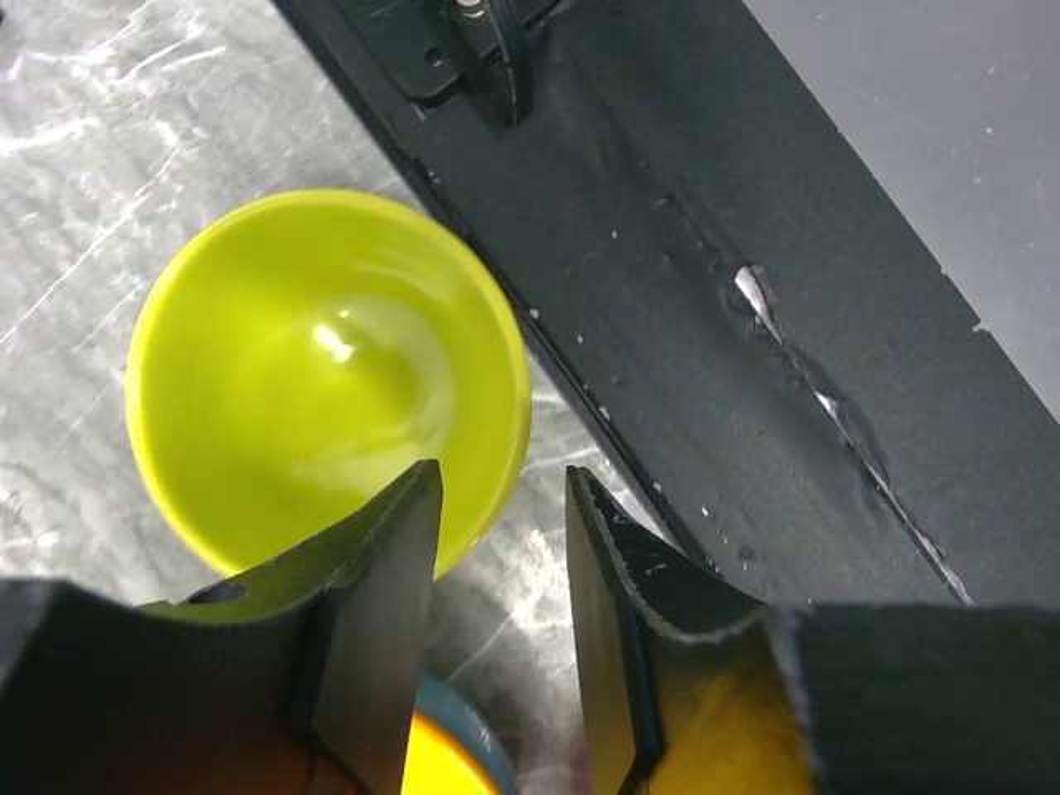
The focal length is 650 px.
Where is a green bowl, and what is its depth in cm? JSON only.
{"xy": [315, 365], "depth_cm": 21.6}
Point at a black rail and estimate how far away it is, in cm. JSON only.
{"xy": [696, 332], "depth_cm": 21.5}
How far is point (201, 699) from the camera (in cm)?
5.0
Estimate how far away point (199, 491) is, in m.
0.19
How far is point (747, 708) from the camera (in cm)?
3.6
